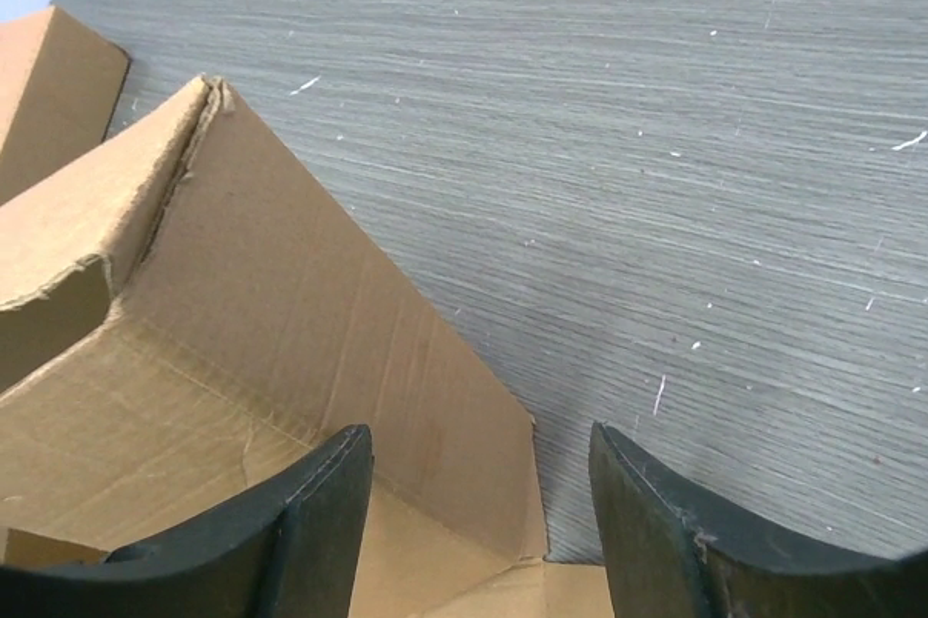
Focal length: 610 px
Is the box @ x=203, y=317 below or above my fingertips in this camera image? In the camera image, the box @ x=203, y=317 is above the fingertips.
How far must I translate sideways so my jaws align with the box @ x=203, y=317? Should be 51 millimetres to the left.
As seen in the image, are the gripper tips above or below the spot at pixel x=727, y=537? In the image, the gripper tips are above the spot at pixel x=727, y=537.
